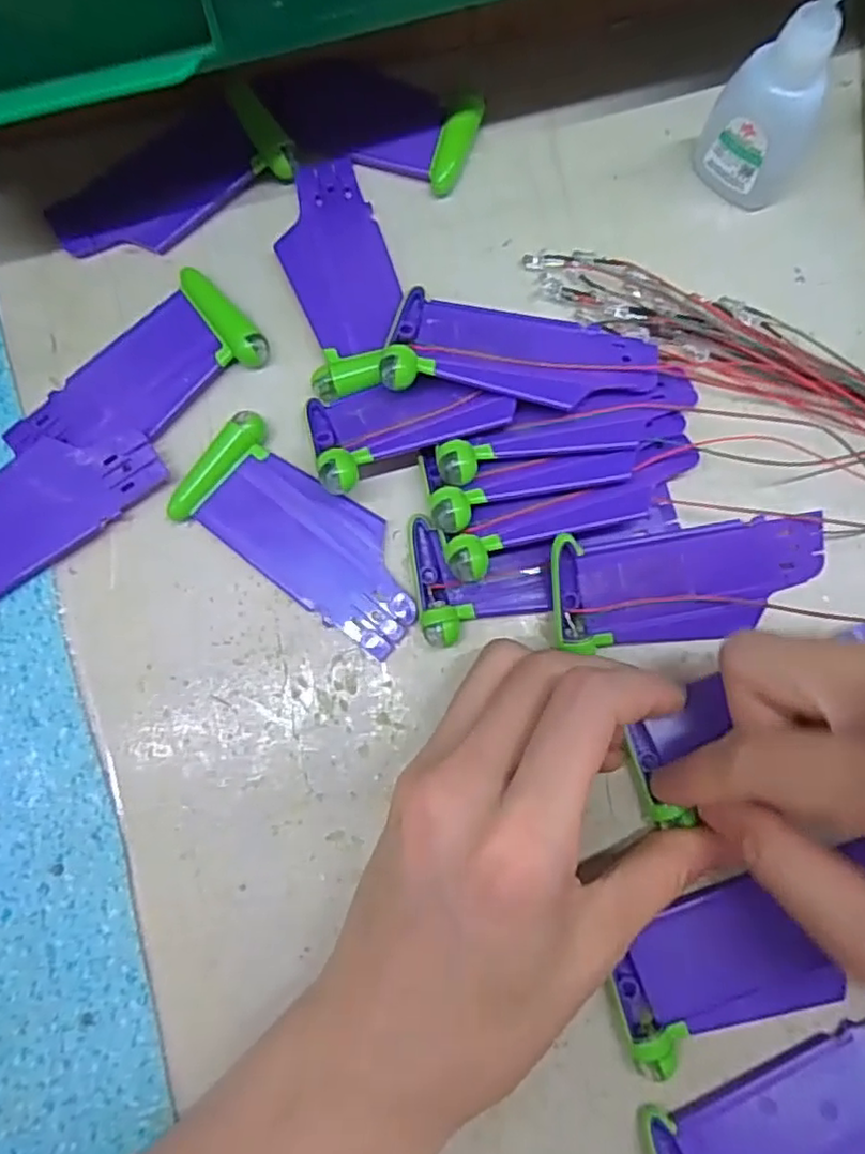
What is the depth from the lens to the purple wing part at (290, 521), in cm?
24.0
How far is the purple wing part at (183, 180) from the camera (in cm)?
26.5
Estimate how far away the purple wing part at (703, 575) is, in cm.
23.3
